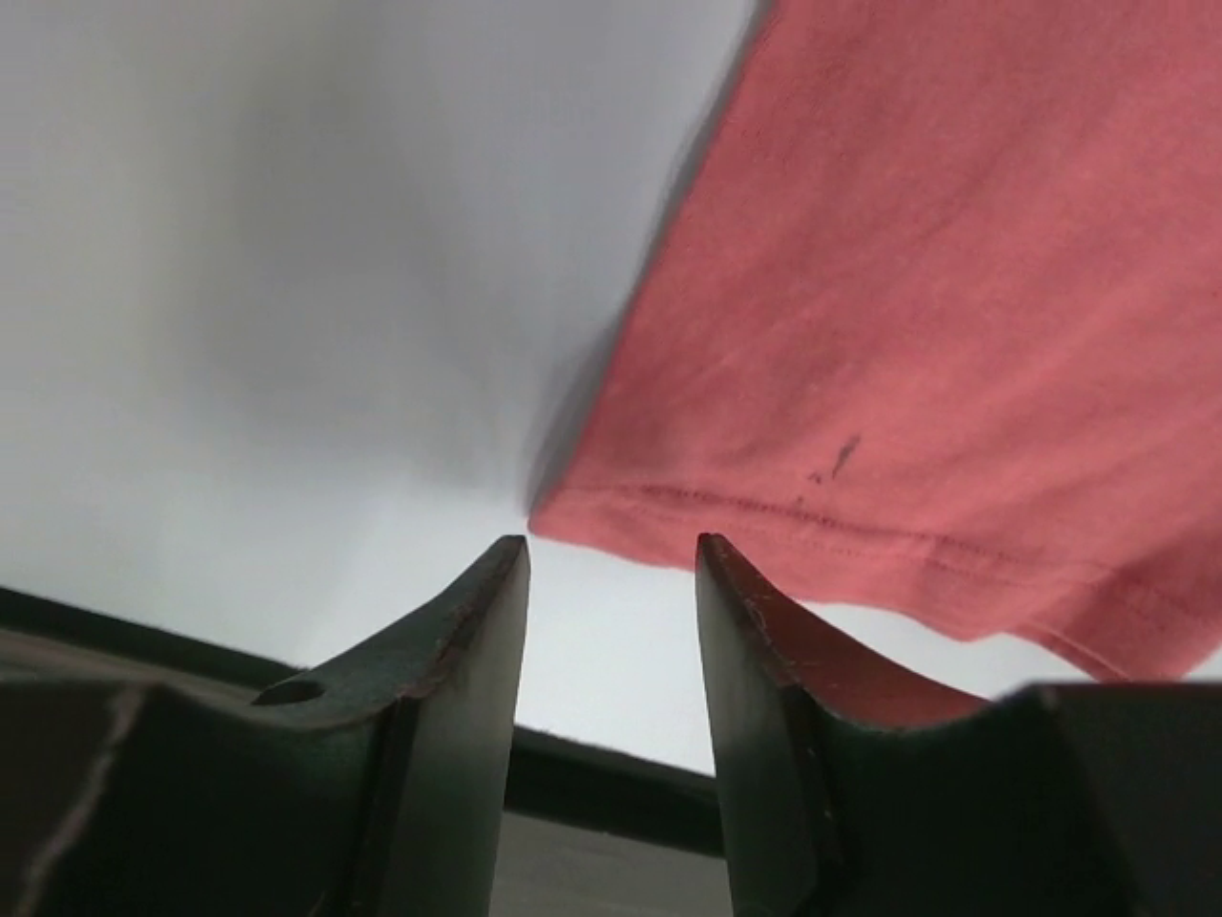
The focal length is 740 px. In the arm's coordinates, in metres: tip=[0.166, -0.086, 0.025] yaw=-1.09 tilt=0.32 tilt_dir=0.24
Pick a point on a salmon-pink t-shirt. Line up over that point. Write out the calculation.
Salmon-pink t-shirt: at (919, 362)
Spot straight below the gripper: (601, 491)
Gap right in the image ≈ 0.063 m
Gap up in the image ≈ 0.032 m
Image right, in the arm's axes = (cos(yaw), sin(yaw)) = (cos(-1.09), sin(-1.09)) = (0.462, -0.887)
Image up, in the arm's axes = (-sin(yaw), cos(yaw)) = (0.887, 0.462)
Move = gap right · image right + gap up · image up = 0.063 · (0.462, -0.887) + 0.032 · (0.887, 0.462) = (0.057, -0.041) m
Target = tip + move = (0.166, -0.086) + (0.057, -0.041) = (0.223, -0.127) m
Distance to move = √(0.057² + (-0.041)²) = 0.070 m
Lined up before the move (within 0.02 m)? 0.070 ≥ 0.02, so no
